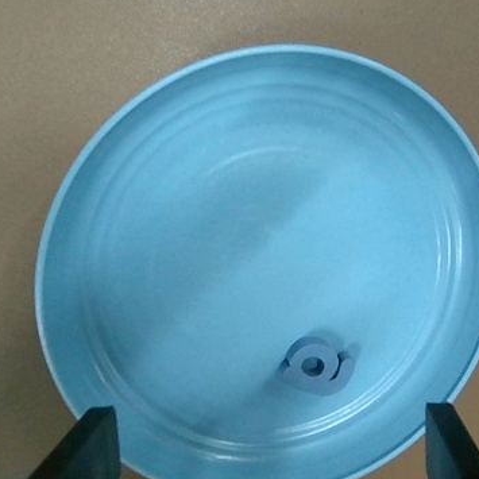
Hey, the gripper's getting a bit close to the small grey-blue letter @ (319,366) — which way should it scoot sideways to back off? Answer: Left.
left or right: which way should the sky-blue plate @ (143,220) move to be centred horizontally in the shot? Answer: Right.
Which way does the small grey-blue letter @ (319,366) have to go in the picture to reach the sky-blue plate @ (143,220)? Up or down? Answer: Up.
